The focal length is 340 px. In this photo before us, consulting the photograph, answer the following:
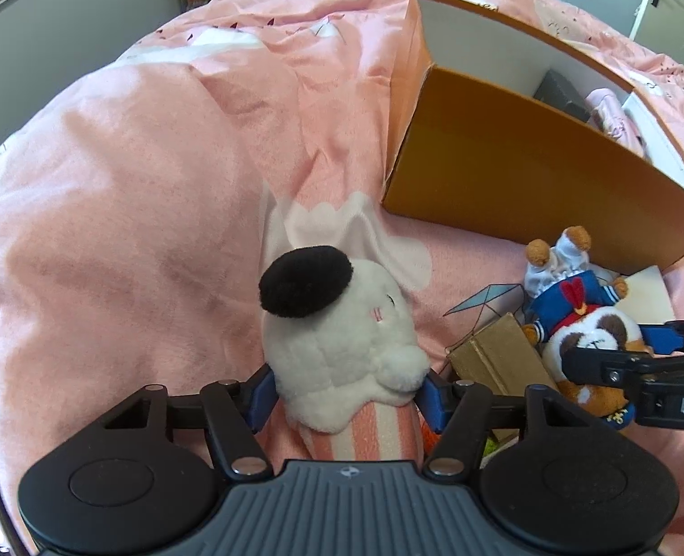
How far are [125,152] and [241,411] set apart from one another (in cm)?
13.3

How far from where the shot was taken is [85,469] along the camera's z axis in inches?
1.80

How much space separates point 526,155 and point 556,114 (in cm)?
3.3

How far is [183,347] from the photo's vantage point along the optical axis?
0.391 ft

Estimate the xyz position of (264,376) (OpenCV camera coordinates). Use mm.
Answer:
(-30, 38, 124)

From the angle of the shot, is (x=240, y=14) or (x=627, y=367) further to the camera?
(x=240, y=14)

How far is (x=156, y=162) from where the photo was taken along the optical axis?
13.9 centimetres

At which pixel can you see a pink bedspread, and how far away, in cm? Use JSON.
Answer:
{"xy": [122, 203], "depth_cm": 11.5}

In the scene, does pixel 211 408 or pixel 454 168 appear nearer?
pixel 211 408

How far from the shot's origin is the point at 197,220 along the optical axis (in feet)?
0.465

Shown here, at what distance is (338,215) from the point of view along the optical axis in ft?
0.724

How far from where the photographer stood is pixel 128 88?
161 mm

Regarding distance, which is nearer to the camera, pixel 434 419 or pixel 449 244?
pixel 434 419

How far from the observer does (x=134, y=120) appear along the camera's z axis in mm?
147

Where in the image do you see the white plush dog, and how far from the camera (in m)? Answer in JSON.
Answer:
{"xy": [338, 343], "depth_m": 0.124}

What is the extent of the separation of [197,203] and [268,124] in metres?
0.113

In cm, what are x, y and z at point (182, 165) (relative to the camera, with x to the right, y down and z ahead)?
(-8.0, -5.7, 14.9)

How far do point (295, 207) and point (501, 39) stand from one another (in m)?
0.288

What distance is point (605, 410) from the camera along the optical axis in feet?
0.440
